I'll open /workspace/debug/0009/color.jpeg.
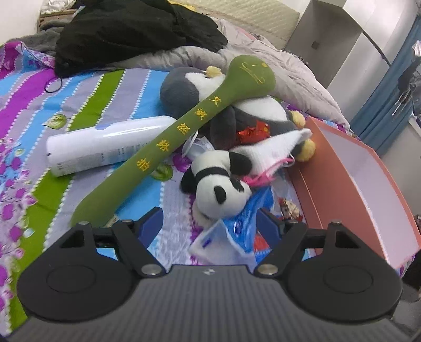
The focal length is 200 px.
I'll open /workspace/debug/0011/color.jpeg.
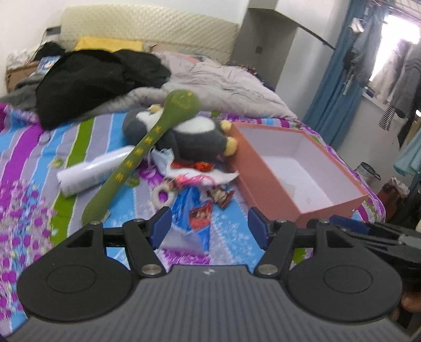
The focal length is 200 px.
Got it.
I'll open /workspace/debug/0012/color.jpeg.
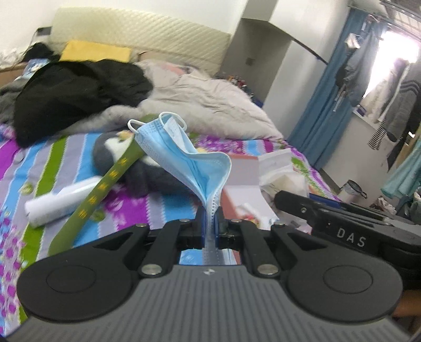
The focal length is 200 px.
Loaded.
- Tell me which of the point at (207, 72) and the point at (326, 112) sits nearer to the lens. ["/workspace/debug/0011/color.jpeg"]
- The point at (207, 72)
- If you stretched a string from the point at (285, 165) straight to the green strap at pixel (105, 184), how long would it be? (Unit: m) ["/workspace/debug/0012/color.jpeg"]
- 0.345 meters
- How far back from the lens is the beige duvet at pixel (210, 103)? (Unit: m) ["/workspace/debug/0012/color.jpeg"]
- 1.041 meters
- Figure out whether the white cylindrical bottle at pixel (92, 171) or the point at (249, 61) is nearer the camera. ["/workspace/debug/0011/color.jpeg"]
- The white cylindrical bottle at pixel (92, 171)
